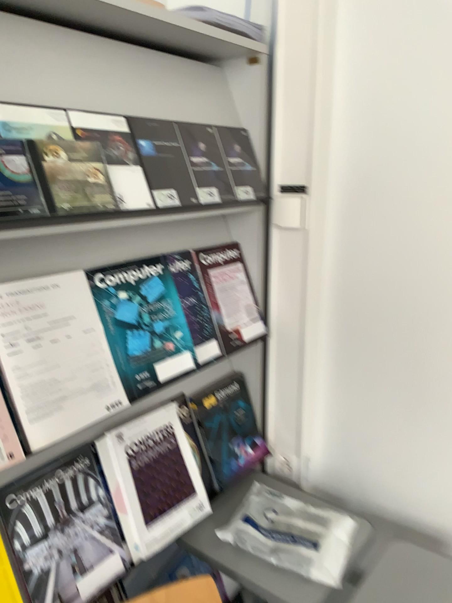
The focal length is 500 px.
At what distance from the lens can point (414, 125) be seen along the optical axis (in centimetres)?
113

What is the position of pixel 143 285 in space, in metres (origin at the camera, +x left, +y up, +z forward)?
(0.17, 0.02, 1.06)

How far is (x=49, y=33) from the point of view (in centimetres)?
88

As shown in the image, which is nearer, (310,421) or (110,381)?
(110,381)

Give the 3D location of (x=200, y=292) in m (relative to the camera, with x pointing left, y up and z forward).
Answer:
(0.06, 0.01, 1.20)

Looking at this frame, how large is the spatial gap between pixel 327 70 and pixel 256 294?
0.58m

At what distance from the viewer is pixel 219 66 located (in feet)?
4.09

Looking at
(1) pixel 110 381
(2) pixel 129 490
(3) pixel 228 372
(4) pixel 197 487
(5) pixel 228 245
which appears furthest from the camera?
(3) pixel 228 372

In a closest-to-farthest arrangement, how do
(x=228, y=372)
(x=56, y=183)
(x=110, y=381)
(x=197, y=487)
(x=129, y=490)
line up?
(x=56, y=183) < (x=110, y=381) < (x=129, y=490) < (x=197, y=487) < (x=228, y=372)

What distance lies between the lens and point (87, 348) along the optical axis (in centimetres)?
92

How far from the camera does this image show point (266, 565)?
1.12 meters

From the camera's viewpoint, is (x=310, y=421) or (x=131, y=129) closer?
(x=131, y=129)

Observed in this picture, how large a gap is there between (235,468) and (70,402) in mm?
614

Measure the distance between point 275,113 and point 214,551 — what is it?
1116 mm

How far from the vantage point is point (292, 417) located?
1467 mm

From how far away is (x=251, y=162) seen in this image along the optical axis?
4.13ft

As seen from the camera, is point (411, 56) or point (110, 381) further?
point (411, 56)

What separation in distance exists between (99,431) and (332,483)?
74cm

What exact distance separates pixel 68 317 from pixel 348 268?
73 centimetres

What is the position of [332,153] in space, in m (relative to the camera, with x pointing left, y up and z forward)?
(-0.27, 0.36, 1.25)

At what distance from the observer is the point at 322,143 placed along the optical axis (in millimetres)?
1224

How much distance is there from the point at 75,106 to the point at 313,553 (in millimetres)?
1042

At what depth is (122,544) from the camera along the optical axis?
3.44 ft
